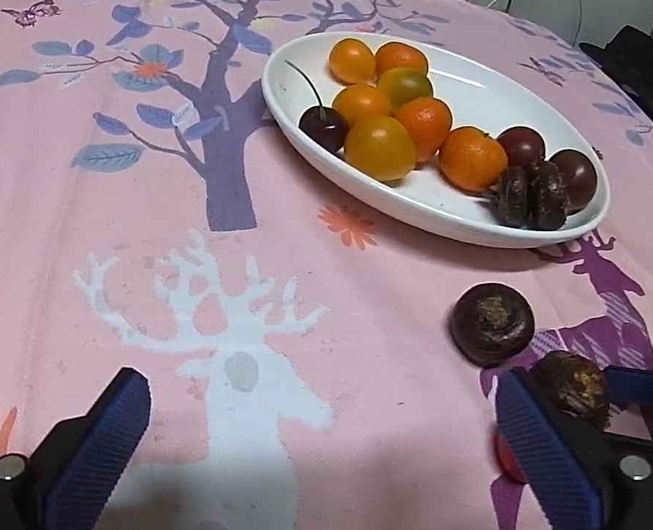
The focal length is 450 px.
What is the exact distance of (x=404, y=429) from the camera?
16.8 centimetres

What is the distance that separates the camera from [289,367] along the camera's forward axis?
0.575 ft

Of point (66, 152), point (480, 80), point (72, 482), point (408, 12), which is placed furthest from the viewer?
point (408, 12)

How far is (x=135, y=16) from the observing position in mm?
352

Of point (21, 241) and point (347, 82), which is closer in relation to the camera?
point (21, 241)

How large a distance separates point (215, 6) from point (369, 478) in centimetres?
42.7

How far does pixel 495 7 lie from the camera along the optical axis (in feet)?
3.377

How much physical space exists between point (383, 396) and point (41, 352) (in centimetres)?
13.7

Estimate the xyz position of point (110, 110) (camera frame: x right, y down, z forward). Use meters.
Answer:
(-0.140, -0.099, 0.257)

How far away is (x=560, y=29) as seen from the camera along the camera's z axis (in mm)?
1102

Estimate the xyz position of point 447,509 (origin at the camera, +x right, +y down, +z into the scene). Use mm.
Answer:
(45, 92, 149)

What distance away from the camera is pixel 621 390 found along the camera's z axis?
0.612 feet

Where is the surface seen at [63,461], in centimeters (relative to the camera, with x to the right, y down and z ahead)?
(-5.1, 3.8, 7.1)

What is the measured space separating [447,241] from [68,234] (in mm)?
195

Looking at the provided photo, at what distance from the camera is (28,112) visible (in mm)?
237

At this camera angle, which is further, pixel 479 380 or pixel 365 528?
pixel 479 380

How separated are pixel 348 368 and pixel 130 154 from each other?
168 mm

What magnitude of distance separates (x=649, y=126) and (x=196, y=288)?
57.4 cm

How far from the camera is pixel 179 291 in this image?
0.609ft

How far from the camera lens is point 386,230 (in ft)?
0.780

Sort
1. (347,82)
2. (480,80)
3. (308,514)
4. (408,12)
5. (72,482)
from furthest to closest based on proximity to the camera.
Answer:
(408,12), (480,80), (347,82), (308,514), (72,482)

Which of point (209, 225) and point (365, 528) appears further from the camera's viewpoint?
point (209, 225)

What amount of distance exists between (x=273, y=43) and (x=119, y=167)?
208 mm
